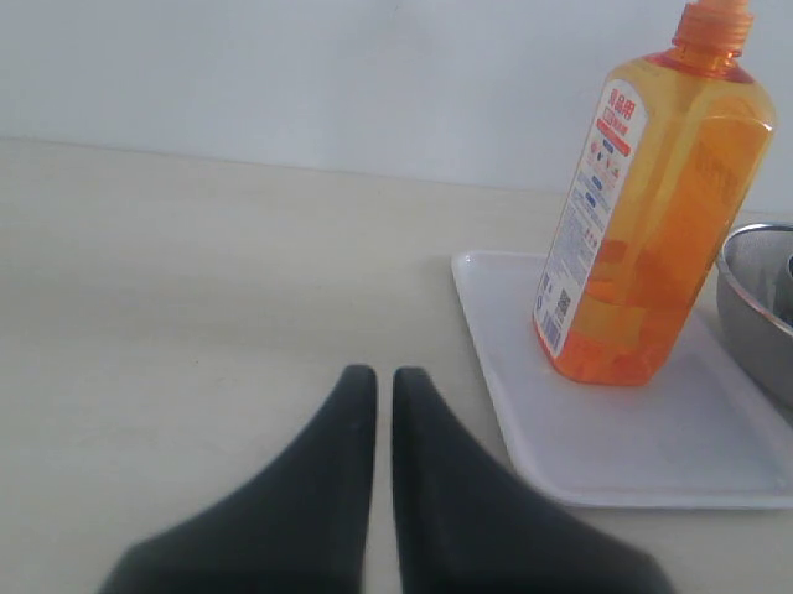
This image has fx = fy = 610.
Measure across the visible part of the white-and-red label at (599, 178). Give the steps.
Real span ~ 17.7 cm
Endpoints: (545, 342), (631, 86)
Apparent span = sqrt((631 - 545)**2 + (342 - 86)**2) = 270 px
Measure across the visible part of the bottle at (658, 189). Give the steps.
Real span ~ 9.6 cm
Endpoints: (578, 163), (735, 215)
Apparent span = sqrt((735 - 578)**2 + (215 - 163)**2) = 165 px
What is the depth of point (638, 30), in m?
0.60
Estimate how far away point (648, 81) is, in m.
0.33
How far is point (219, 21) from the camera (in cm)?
58.9
